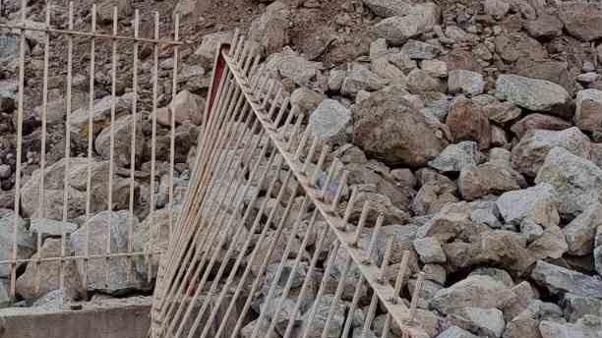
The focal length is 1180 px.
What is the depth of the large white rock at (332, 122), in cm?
742.2
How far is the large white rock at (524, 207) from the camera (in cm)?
650.8
